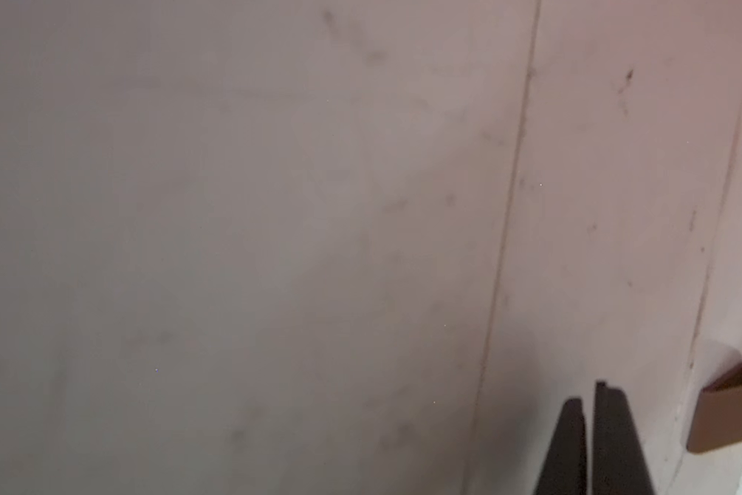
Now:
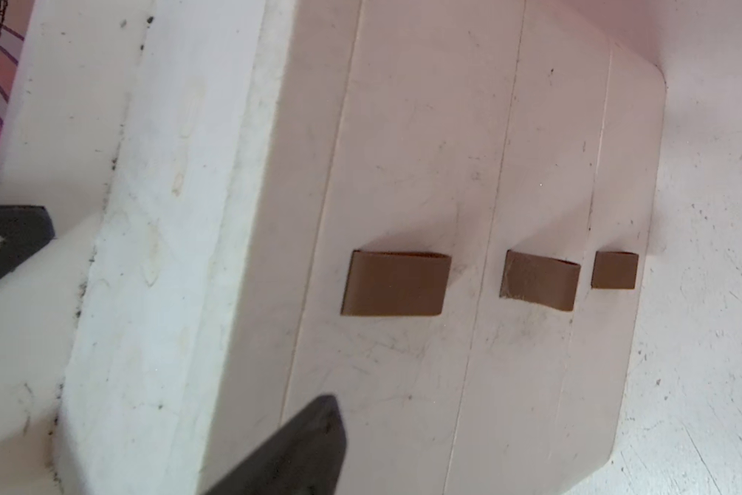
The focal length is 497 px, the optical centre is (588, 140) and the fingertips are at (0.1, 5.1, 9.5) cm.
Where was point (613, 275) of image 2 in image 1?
[727, 427]
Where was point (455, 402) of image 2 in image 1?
out of view
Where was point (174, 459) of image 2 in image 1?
out of view
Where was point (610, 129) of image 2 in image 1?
out of view
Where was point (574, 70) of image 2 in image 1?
[677, 55]
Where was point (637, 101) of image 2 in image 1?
out of view
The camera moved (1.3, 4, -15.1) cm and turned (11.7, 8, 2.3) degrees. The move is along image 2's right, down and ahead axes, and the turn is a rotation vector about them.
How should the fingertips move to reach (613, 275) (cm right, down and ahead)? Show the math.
Match in image 1: (727, 427)
Lens distortion: small
With the camera's turn undone = (727, 427) rotated by (-11.7, -8, -2.3) degrees = (685, 564)
Parallax in y = 564 - 275 = 289 px
Pixels from centre = 564 - 140 = 424 px
Depth = (focal length * move down - pixels from centre * move ahead) / parallax = (497 * 4 - 424 * (-15.1)) / 289 = (1988 - (-6402.4)) / 289 = 8390.4 / 289 = 29.0 cm
Right of the camera ≈ 1.4 cm
Down from the camera ≈ 7.4 cm
From the fingertips = (right, down, depth) - fingertips = (1.4, 7.4, 29.0) - (0.1, 5.1, 9.5) = (1.3, 2.3, 19.5) cm
Would closing now pinch that exact spot? no
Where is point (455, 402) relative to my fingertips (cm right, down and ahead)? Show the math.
Match in image 1: out of view, so can't triangulate
Depth by eye ≈ 20.7 cm
Right of the camera ≈ -5.5 cm
Down from the camera ≈ 10.2 cm
From the fingertips = (right, down, depth) - fingertips = (-5.5, 10.2, 20.7) - (0.1, 5.1, 9.5) = (-5.6, 5.1, 11.2) cm
Would closing now pinch that exact spot? no
